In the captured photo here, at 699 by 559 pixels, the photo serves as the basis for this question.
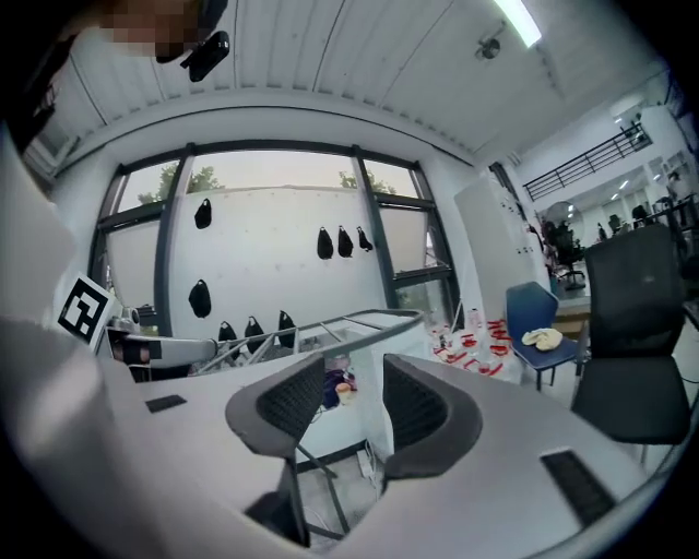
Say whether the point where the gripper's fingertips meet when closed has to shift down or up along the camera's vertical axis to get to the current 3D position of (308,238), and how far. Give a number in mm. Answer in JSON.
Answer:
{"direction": "up", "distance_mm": 323}

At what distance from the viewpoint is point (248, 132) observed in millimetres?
1109

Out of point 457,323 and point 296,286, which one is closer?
point 296,286

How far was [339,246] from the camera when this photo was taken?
52.55 inches

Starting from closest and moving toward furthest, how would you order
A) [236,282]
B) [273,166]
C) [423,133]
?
[236,282] → [273,166] → [423,133]

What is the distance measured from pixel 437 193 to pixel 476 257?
2.930 feet

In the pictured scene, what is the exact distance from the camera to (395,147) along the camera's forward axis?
5.552 feet

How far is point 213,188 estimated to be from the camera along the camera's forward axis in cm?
105.8

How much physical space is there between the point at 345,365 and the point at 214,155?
223.8 centimetres

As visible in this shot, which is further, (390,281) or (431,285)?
(431,285)

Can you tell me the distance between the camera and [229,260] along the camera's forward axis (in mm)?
1020

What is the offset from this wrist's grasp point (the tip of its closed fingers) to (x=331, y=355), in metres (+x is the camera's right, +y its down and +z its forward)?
(-0.029, 0.101, 0.182)

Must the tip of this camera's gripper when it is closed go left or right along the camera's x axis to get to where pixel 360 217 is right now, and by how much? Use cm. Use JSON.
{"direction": "right", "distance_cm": 9.9}

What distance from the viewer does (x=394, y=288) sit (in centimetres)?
136.2

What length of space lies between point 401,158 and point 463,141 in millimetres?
1150

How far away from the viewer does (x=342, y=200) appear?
1.450m

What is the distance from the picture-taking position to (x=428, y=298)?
67.68 inches

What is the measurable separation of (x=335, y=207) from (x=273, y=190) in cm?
55.7

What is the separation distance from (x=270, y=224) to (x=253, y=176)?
525 millimetres

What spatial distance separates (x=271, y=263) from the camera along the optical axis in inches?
44.32

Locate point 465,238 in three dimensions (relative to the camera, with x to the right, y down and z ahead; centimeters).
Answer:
(120.3, -35.9, 151.4)

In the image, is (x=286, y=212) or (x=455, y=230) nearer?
(x=286, y=212)

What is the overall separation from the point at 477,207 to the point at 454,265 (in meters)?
0.662

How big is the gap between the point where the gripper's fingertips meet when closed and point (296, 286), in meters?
1.125

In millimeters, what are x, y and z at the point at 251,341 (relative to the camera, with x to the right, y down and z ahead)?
(-419, 289, 607)

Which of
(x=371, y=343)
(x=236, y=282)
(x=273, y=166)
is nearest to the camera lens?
(x=371, y=343)

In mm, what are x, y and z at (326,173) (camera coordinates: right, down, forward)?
(-246, -983, 1476)
